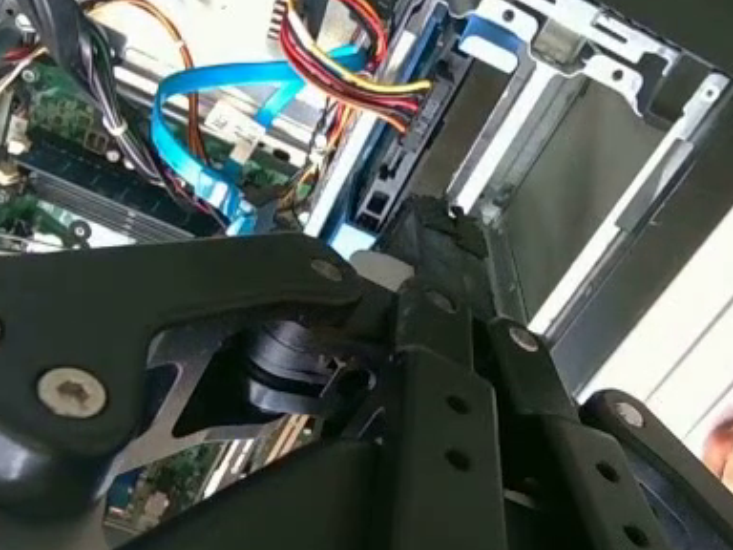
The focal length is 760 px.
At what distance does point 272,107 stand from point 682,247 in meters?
0.184

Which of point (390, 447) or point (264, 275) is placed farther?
point (264, 275)

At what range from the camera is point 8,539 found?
6.5cm

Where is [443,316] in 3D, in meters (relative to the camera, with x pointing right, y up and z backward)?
(0.013, -0.007, -0.123)

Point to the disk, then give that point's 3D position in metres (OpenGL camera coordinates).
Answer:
[451, 71], at (0.025, 0.059, -0.220)

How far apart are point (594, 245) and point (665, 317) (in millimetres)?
239

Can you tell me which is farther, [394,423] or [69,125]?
[69,125]

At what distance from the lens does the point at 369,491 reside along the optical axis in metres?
0.081

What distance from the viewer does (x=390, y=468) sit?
0.260 ft

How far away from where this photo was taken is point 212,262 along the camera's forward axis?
0.101 meters

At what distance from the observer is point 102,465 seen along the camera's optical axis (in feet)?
0.225

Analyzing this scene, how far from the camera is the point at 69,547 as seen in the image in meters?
0.068

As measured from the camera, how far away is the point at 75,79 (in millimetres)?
296

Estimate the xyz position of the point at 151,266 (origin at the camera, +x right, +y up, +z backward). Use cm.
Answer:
(-2.6, 0.1, -9.4)

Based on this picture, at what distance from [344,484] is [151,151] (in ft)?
0.884

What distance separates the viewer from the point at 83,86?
30.1 centimetres

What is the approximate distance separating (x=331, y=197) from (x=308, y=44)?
0.050m

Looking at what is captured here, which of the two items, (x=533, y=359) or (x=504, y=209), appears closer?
(x=533, y=359)
